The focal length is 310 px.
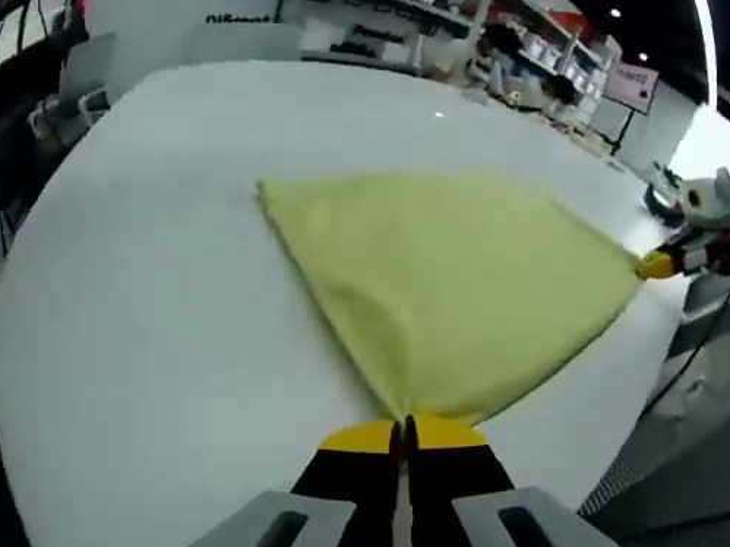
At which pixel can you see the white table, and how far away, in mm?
(141,310), 136 mm

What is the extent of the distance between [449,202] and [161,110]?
451mm

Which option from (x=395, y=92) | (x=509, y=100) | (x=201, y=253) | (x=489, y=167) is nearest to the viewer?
(x=201, y=253)

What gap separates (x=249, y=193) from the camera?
0.23m

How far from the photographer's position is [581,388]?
151 millimetres

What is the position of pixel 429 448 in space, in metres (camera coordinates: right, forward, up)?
(0.019, 0.082, -0.053)

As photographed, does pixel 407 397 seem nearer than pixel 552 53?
Yes

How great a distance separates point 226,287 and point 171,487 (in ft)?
0.35

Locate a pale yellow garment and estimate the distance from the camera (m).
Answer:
[455, 281], 0.194 m

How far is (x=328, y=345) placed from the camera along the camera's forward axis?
0.486ft

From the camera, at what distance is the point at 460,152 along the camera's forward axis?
0.41 metres

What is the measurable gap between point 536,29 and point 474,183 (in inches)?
152.87

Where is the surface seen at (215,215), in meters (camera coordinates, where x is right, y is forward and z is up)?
(-0.107, 0.202, 0.041)

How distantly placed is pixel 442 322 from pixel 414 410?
5.6cm

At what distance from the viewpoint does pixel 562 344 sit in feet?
0.56

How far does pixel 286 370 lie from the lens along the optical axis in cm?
13.4

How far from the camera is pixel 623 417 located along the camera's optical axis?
13.7 centimetres

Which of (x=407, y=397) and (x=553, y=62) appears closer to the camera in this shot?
(x=407, y=397)

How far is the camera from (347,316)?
159mm
